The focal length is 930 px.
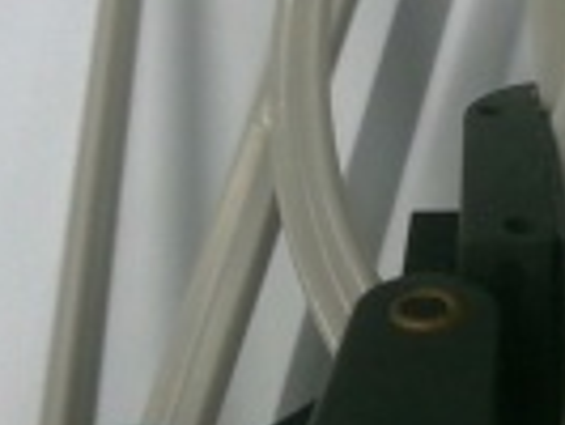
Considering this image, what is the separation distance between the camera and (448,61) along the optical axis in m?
0.168

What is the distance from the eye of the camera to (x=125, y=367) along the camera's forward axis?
18.4 cm

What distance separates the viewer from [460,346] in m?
0.066

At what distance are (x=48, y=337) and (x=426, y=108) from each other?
0.084 meters

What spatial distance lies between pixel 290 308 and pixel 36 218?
2.37 inches

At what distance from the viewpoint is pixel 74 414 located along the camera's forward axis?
0.608 feet

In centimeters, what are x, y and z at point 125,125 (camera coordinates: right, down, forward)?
(-3.0, -1.8, 19.7)

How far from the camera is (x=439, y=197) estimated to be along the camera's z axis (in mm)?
163

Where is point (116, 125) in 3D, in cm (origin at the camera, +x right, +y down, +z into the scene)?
(-3.2, -1.8, 19.8)

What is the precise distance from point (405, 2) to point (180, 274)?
2.60 inches

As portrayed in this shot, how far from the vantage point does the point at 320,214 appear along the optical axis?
122 millimetres

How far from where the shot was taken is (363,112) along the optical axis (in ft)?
0.570

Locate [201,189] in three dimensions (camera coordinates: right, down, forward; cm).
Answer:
(-1.4, -0.5, 18.6)

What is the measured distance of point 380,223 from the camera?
16.7 centimetres

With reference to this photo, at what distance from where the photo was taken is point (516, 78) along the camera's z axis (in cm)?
16.0
